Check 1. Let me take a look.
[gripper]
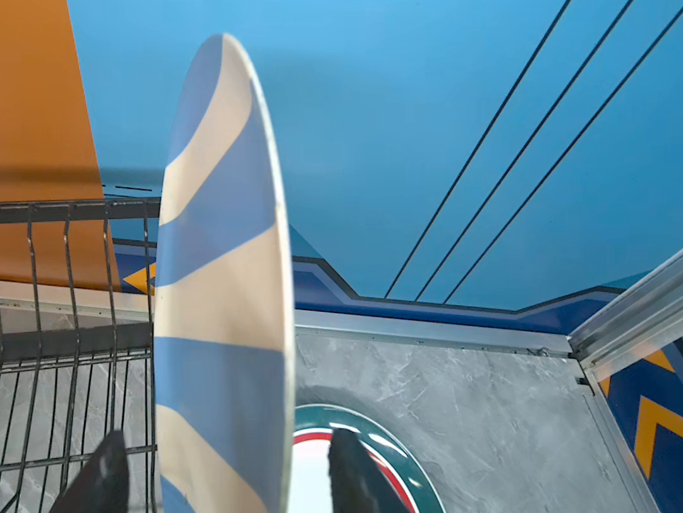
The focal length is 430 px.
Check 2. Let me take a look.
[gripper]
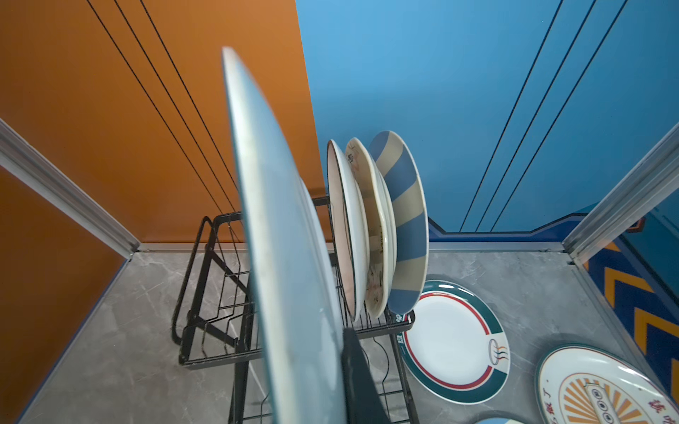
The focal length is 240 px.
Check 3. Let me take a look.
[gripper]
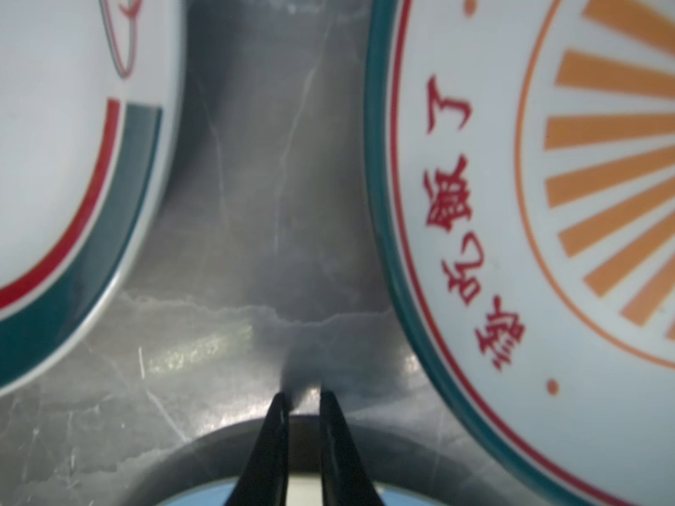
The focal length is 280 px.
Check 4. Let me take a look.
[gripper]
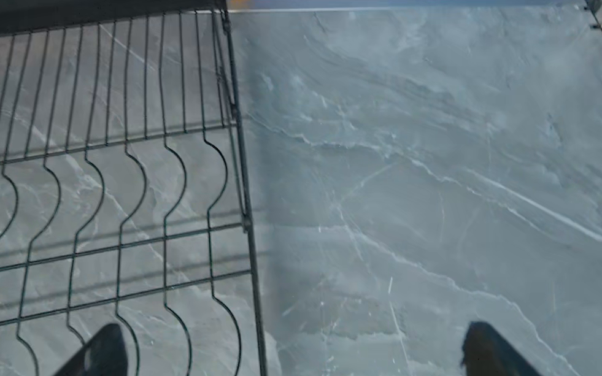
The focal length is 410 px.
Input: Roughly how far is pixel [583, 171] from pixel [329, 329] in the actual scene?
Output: around 10.8 inches
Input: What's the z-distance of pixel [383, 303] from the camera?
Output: around 13.8 inches
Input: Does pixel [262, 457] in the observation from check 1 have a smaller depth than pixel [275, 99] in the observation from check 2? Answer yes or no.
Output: yes
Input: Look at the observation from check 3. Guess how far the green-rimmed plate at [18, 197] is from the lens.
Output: around 2.9 inches
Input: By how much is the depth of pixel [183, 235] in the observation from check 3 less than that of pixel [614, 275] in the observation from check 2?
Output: 16.6 inches
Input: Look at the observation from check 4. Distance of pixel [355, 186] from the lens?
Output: around 15.1 inches
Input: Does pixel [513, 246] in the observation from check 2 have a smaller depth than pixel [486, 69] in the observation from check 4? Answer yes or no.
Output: no
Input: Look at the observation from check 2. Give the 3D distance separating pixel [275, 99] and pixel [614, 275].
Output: around 30.1 inches
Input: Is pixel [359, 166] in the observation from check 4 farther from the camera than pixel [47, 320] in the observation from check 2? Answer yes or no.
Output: no
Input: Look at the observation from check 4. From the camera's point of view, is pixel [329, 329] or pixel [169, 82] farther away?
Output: pixel [169, 82]
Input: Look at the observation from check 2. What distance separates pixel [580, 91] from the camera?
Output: around 13.9 inches
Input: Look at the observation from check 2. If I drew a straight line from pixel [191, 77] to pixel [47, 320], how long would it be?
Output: around 23.6 inches
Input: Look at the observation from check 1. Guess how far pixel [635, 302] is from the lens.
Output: around 22.6 inches
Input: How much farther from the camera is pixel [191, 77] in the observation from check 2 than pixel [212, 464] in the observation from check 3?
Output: 10.8 inches
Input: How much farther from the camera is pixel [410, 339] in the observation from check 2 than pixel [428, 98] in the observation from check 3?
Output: 15.7 inches
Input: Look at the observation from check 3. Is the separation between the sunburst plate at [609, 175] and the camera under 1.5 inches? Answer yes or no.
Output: no
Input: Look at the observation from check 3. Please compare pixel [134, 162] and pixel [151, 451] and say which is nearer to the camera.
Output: pixel [134, 162]
